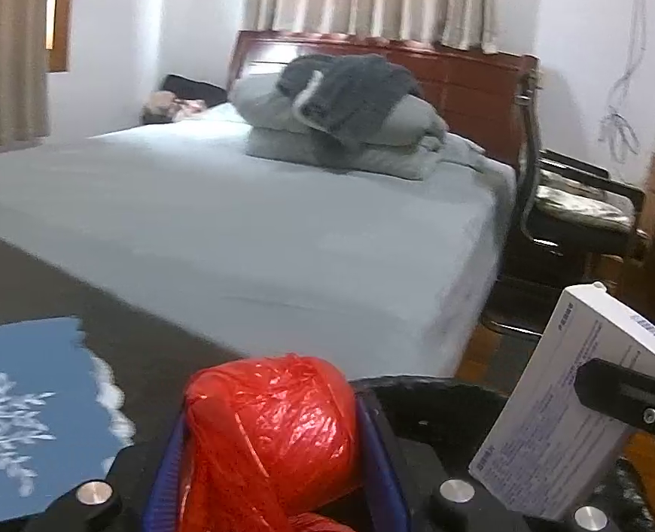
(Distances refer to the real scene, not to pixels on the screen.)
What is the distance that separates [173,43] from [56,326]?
293.1cm

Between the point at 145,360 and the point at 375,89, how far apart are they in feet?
3.71

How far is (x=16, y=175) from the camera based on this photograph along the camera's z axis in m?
1.12

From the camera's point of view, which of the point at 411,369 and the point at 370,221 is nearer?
the point at 411,369

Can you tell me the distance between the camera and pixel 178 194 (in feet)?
3.50

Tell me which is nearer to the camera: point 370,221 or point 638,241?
point 370,221

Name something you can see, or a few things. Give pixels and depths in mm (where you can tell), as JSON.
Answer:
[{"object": "black-lined trash bin", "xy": [431, 399], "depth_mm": 387}, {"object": "grey bed", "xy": [236, 224], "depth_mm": 901}, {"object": "carton", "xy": [576, 405]}, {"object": "crumpled red plastic bag", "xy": [275, 451], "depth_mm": 99}]

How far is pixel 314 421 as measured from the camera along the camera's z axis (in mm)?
108

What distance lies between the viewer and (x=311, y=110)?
141.1cm

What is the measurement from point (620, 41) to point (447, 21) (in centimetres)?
93.5

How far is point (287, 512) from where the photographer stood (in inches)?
3.86

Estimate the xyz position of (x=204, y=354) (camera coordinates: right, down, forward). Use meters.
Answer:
(-0.162, 0.116, 0.587)

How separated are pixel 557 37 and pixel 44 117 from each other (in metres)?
2.66

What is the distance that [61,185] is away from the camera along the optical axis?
3.492ft

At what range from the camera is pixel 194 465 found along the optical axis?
96mm

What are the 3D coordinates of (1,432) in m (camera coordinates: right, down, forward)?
(-0.254, 0.131, 0.280)

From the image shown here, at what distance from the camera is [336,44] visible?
93.88 inches

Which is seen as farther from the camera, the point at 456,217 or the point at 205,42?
the point at 205,42
